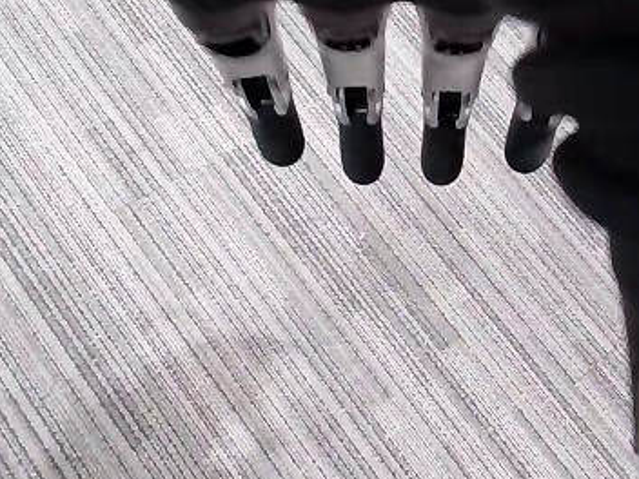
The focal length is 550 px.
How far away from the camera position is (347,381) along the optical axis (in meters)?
0.552

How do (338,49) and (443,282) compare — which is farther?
(443,282)

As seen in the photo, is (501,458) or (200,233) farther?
(200,233)

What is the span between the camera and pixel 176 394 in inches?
21.57

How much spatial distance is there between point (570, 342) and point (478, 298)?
116 mm

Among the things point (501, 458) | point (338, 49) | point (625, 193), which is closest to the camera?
point (625, 193)

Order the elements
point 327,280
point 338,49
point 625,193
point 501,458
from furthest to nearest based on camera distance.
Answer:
point 327,280, point 501,458, point 338,49, point 625,193

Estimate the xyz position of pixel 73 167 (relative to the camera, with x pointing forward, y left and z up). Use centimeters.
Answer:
(64.8, 25.0, 7.1)

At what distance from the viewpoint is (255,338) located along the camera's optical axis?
0.571 m

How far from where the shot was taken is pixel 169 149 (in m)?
0.659

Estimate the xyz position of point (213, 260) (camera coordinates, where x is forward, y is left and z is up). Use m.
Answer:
(0.606, 0.107, -0.023)

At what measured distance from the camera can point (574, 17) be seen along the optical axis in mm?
57

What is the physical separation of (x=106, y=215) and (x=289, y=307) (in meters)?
0.210

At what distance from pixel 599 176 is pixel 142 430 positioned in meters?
0.543

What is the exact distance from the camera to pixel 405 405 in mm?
541

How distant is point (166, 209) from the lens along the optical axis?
24.78 inches

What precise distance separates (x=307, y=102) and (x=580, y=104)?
0.645 meters

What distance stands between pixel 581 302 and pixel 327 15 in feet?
1.872

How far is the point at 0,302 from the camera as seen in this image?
586 millimetres

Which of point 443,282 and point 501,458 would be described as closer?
point 501,458

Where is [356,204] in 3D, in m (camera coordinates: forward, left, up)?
(0.636, -0.044, 0.040)

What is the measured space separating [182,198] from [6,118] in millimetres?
199

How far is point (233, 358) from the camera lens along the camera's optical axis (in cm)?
56.3
